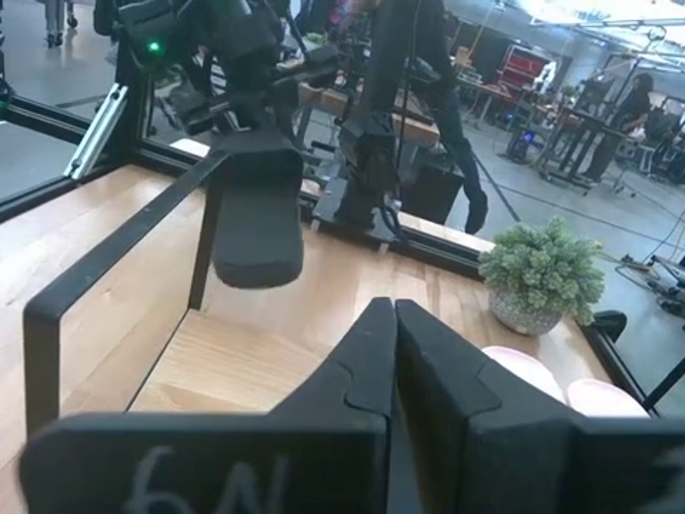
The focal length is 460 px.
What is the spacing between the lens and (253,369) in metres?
0.339

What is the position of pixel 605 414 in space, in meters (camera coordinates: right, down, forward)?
(0.214, 0.128, 0.365)

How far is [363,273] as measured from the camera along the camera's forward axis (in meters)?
0.619

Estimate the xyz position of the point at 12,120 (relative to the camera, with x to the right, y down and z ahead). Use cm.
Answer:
(-51.5, -21.2, 70.8)

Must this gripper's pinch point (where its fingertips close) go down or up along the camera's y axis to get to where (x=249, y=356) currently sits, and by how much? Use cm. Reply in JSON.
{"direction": "down", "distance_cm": 5.8}

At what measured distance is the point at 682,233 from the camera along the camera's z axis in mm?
3751

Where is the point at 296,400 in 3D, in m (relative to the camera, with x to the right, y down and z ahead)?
(-0.006, 0.019, 0.061)

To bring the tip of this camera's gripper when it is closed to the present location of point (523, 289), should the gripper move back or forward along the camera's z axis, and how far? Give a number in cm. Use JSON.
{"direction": "forward", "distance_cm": 43.0}

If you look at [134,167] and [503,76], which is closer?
[134,167]

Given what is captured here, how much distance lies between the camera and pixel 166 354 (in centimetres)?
32.6

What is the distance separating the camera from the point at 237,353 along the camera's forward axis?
0.348m

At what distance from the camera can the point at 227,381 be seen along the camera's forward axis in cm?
32.1

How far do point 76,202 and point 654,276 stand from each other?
402.2 cm

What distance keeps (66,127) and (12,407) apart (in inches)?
21.34

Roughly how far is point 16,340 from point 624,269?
159.19 inches

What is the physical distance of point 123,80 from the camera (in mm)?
652

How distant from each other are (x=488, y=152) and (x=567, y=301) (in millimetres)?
4454

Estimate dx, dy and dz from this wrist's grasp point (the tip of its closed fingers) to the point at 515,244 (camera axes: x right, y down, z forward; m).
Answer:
(0.199, -0.033, 0.442)

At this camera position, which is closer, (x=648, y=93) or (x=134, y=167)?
(x=134, y=167)

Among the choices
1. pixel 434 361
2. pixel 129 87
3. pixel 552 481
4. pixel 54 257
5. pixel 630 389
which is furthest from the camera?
pixel 129 87

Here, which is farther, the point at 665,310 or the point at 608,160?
the point at 608,160

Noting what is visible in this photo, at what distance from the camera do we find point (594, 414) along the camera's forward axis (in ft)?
1.181

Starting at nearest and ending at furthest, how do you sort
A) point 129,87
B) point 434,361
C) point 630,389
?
point 434,361
point 630,389
point 129,87

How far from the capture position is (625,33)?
3996mm

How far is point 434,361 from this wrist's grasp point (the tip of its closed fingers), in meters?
0.037

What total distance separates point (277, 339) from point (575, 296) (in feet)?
1.165

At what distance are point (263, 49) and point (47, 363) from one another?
390 mm
